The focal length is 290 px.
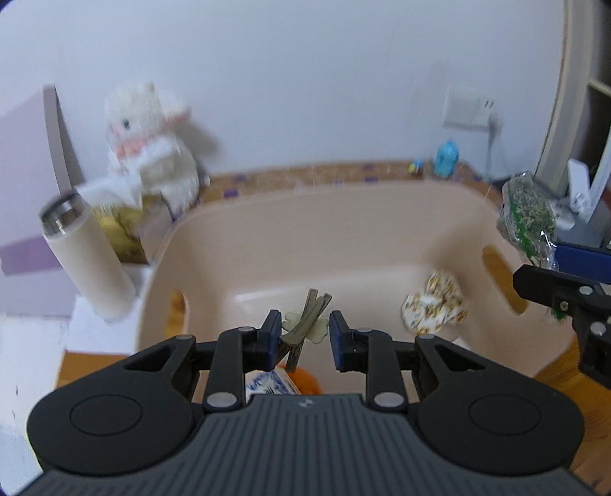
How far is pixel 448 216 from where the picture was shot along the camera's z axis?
276 millimetres

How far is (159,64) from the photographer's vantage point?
0.363 m

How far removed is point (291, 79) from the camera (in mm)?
432

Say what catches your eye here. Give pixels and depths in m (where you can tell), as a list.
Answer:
- floral pouch [434, 305]: 0.269 m
- hair clip [306, 324]
- beige bin [344, 236]: 0.286 m

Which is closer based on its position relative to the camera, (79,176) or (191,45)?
(191,45)

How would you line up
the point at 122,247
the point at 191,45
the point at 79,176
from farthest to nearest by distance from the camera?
the point at 79,176
the point at 191,45
the point at 122,247

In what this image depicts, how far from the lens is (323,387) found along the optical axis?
9.16 inches

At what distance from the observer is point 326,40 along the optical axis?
1.274 ft

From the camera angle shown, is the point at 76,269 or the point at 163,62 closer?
the point at 76,269

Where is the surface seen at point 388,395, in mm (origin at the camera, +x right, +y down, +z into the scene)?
(20, 36, 62)

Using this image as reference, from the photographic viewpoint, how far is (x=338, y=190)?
25.3cm

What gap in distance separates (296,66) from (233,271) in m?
0.364

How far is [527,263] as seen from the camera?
115mm

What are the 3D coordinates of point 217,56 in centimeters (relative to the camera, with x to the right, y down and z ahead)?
(-15.1, -32.4, 37.9)

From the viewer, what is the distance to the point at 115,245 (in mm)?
327

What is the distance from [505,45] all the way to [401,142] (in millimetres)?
362

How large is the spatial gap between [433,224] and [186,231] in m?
0.247

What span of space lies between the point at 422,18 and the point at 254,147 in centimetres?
41.3
